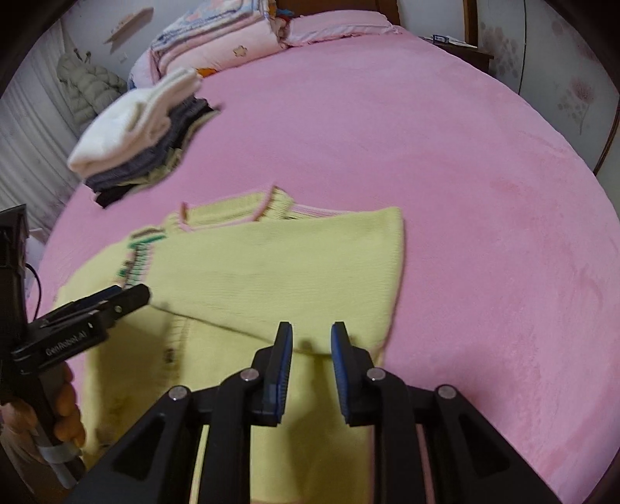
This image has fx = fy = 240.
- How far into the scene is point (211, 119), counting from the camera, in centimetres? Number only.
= 43.4
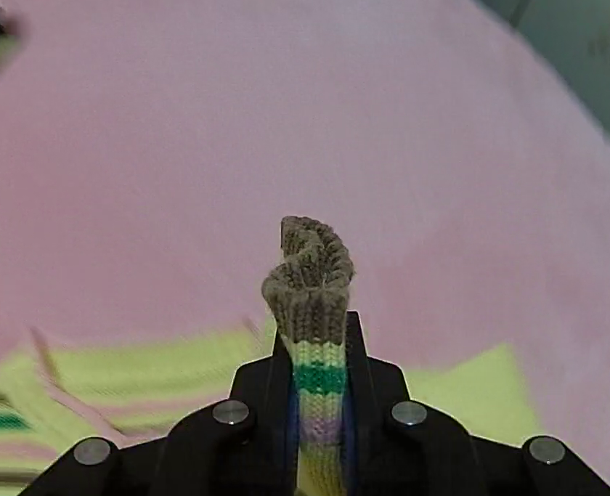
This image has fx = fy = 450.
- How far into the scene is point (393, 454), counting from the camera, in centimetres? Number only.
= 7.2
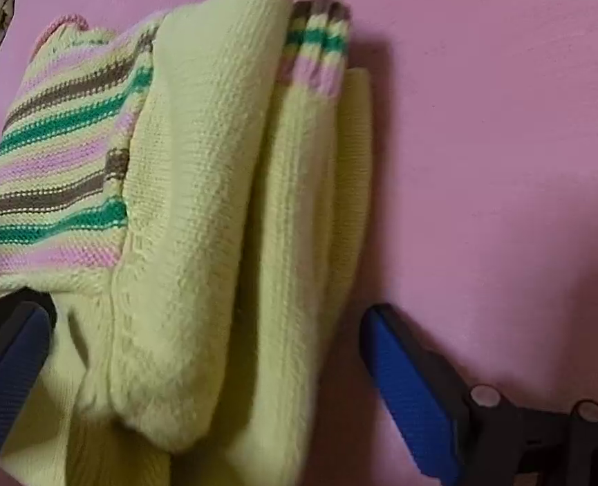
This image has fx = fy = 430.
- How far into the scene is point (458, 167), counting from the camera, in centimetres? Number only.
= 11.0
